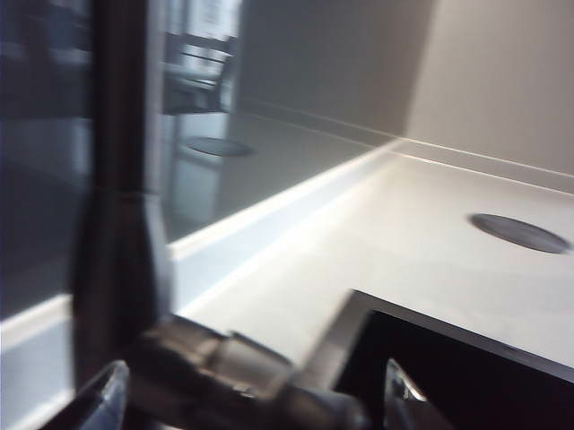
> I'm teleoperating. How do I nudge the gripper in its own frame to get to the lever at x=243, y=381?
Left by 0.9 cm, then down by 4.2 cm, then forward by 3.3 cm
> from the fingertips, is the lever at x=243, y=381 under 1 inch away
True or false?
False
